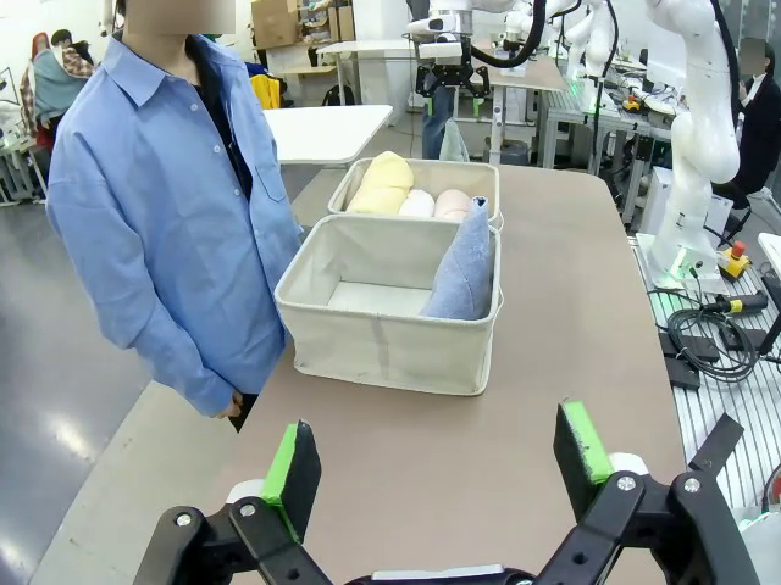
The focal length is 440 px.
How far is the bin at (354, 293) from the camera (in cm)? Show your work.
Real span ≈ 25.8 cm
Edges: (377, 386), (398, 219)
Span in pixels = √((398 − 377)² + (386 − 219)²) = 168 px
Distance from the camera = focal length × real span / span in pixels = 440 × 25.8 / 168 = 67.6 cm
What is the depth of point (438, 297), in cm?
59.1
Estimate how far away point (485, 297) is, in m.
0.61
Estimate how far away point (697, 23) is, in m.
0.54
